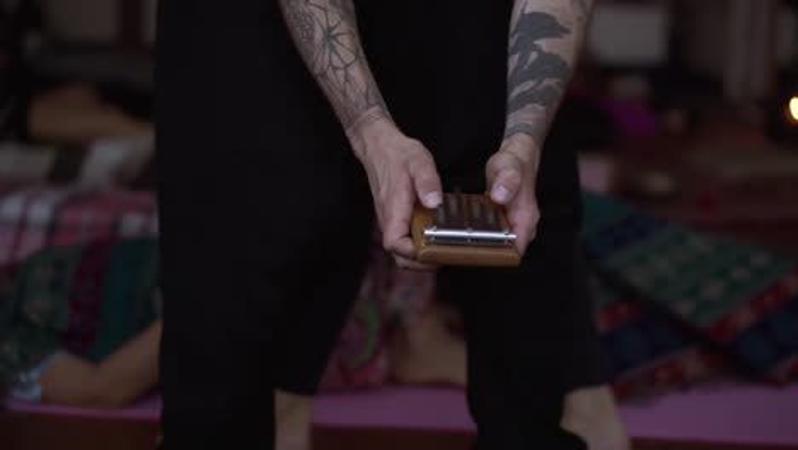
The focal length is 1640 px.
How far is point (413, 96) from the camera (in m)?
2.185
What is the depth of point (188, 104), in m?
2.166
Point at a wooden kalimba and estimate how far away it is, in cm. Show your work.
Location: (464, 232)
Opposite edges: (411, 227), (515, 237)
Span in pixels = sqrt((515 - 411)^2 + (237 - 227)^2) = 104 px
Actual span ≈ 12.0 cm
Depth = focal length * actual span / span in pixels = 1640 * 12.0 / 104 = 189.2 cm
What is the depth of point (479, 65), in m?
2.198
